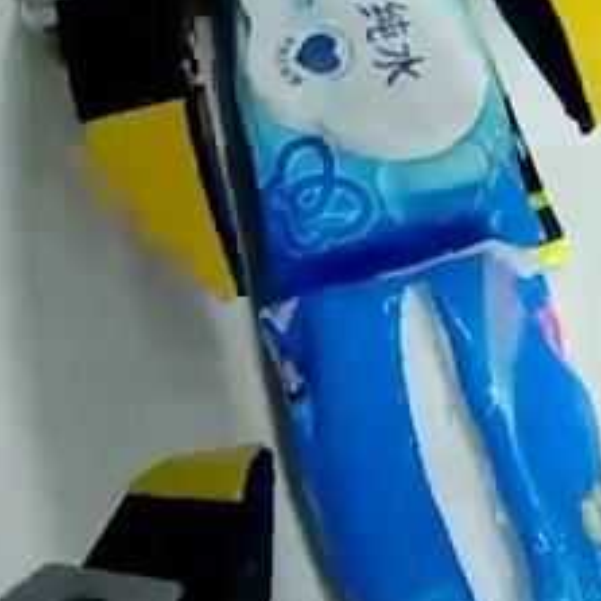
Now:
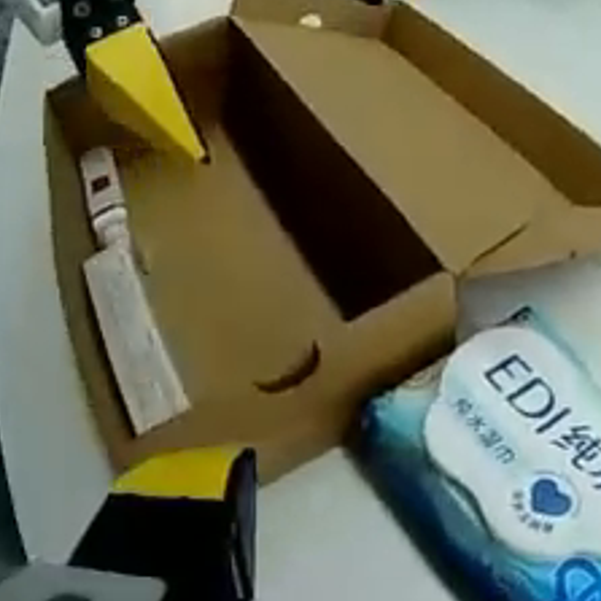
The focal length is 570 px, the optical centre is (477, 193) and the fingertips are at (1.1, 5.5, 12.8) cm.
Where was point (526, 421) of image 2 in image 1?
out of view
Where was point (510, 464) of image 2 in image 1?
[302, 11]
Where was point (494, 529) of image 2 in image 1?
[248, 66]
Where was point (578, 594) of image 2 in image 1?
[296, 179]
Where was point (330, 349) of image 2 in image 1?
out of view
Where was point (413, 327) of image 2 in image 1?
out of view
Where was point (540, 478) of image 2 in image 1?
[322, 32]
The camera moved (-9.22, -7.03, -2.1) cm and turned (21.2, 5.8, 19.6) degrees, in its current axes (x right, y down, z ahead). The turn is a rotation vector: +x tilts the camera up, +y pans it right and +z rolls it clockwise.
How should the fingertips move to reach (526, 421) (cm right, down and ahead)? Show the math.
In image 1: out of view, so can't triangulate
Depth ≈ 20.7 cm
Right of the camera ≈ 1.9 cm
Down from the camera ≈ 8.8 cm
From the fingertips = (right, down, depth) - fingertips = (1.9, 8.8, 20.7) - (1.1, 5.5, 12.8) = (0.8, 3.3, 7.9) cm
Is that point where the fingertips would close? no
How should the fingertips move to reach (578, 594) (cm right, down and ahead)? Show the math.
In image 1: (296, 179)
Lens distortion: too large to triangulate
Depth ≈ 16.3 cm
Right of the camera ≈ 3.5 cm
Down from the camera ≈ 14.2 cm
From the fingertips = (right, down, depth) - fingertips = (3.5, 14.2, 16.3) - (1.1, 5.5, 12.8) = (2.4, 8.7, 3.5) cm
Is that point where the fingertips would close? no
